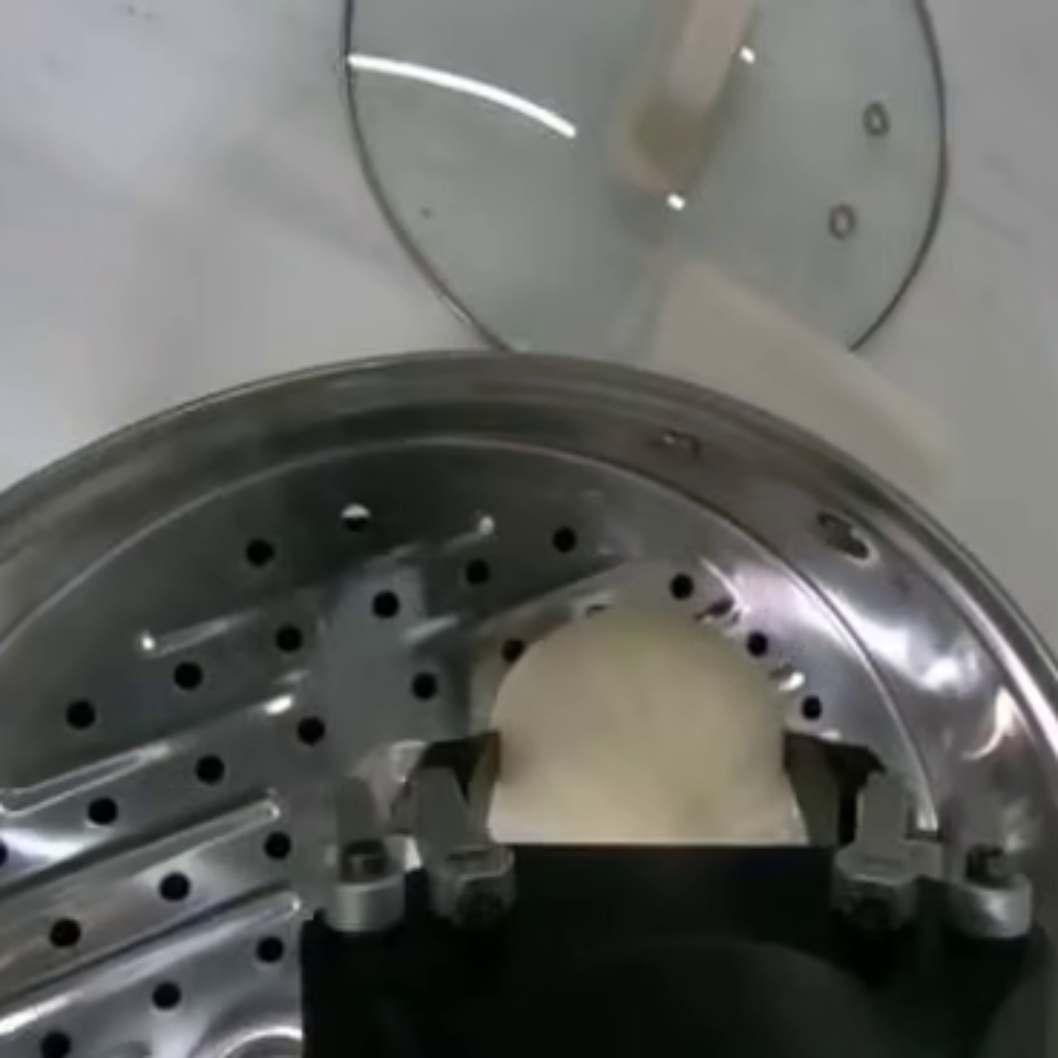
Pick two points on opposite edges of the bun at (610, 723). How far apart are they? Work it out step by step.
Real span ~ 7.3 cm
Endpoints: (490, 723), (783, 723)
Span in pixels = 783 - 490 = 293 px
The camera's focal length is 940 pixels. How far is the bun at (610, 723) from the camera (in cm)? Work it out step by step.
Depth = focal length * real span / span in pixels = 940 * 7.3 / 293 = 23.4 cm
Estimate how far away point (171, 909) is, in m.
0.220
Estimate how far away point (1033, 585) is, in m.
0.459
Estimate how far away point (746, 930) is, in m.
0.144
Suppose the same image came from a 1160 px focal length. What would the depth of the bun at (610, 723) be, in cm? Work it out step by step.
Depth = focal length * real span / span in pixels = 1160 * 7.3 / 293 = 28.9 cm
